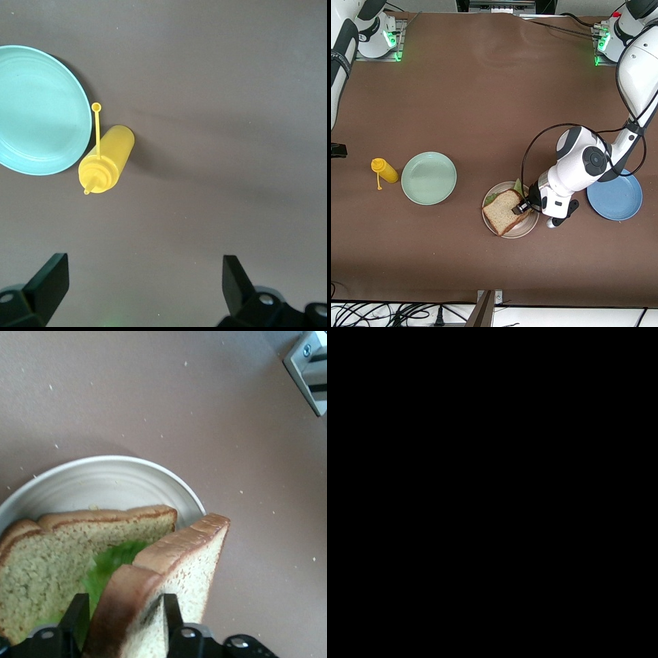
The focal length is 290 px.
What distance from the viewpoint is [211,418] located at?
26.9 cm

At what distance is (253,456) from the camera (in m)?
0.304

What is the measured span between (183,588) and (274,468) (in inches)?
7.97

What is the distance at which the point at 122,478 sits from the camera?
22.8 centimetres

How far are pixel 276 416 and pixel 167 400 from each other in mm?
131

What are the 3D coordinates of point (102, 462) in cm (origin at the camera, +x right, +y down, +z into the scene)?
(-4.4, -2.3, 20.4)

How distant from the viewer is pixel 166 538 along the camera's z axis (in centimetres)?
18.0

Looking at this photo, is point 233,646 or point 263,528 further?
point 263,528

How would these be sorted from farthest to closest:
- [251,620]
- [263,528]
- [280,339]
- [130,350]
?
[251,620] > [263,528] > [280,339] > [130,350]

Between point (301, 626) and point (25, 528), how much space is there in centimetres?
41.9

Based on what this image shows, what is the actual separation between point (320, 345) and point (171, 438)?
7.35 inches

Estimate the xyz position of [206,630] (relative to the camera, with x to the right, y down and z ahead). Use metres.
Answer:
(0.018, 0.057, 0.122)

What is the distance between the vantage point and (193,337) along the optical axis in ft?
0.793

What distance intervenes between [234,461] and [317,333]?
0.148 meters

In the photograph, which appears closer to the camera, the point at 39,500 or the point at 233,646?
the point at 233,646

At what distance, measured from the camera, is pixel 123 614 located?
12.9 centimetres

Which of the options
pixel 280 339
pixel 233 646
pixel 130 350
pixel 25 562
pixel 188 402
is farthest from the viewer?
pixel 280 339

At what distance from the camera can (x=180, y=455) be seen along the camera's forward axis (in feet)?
0.859

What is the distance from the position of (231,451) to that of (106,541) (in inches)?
5.96

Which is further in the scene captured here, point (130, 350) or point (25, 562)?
point (130, 350)

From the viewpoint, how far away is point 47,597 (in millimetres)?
201

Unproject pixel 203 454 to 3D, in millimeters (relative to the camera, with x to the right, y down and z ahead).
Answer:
(37, -37, 273)

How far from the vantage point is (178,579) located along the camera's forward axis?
16.3 centimetres
